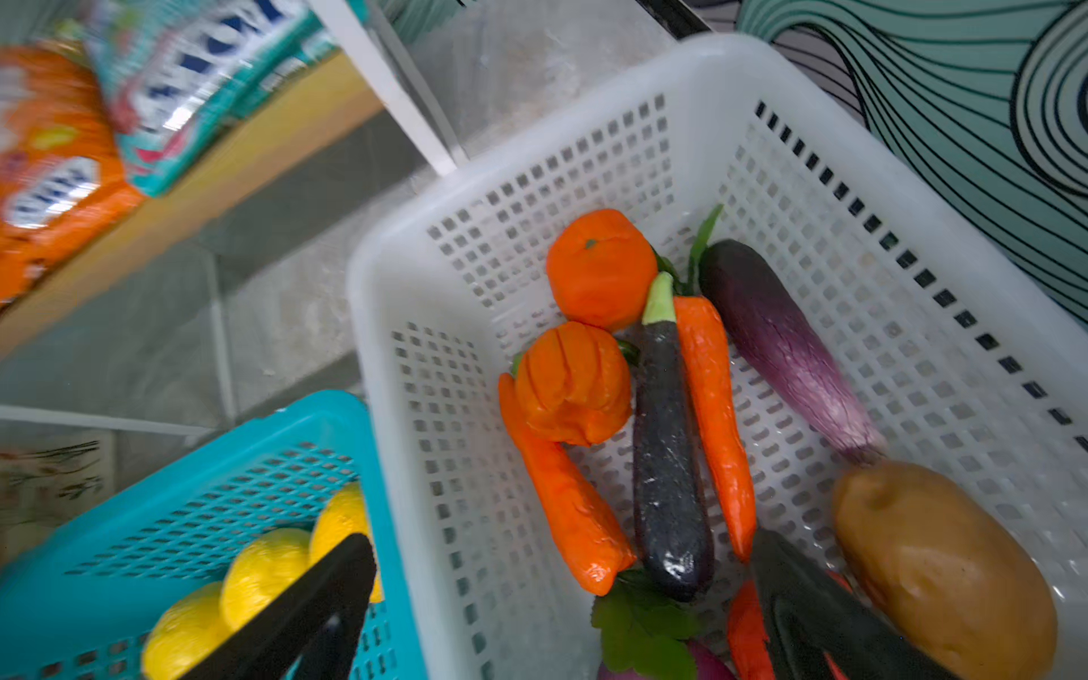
What gripper opening do I need for the eggplant at 674,539? Measure in centimetres. Format: JSON
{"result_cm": 3.5}
What's the camera's distance to the carrot at 587,534? Measure in centimetres. Format: JSON
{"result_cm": 20.6}
Estimate depth: the eggplant at 674,539. Measure in centimetres. Format: JSON
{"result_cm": 19.4}
